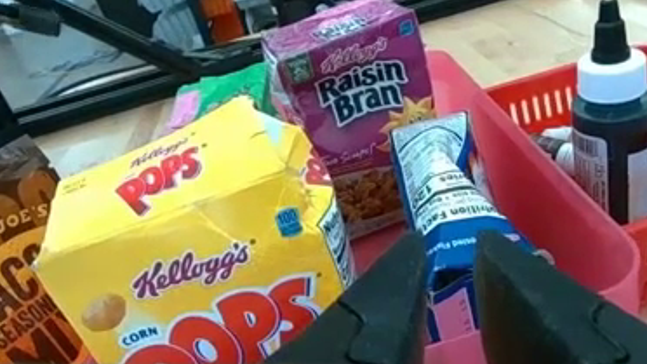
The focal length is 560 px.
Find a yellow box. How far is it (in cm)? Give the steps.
Position in the image: (193, 263)
Edges: (67, 315), (333, 189)
Size in pixels = √((333 − 67)² + (315 − 189)²) = 294 px
Physical size ≈ 7.1 cm
Depth = focal length × physical size ÷ size in pixels = 560 × 7.1 ÷ 294 = 13.5 cm
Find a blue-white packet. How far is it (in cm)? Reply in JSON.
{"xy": [449, 211], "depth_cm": 18.7}
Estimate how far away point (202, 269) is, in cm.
13.8
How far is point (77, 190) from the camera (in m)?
0.146
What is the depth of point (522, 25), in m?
0.579
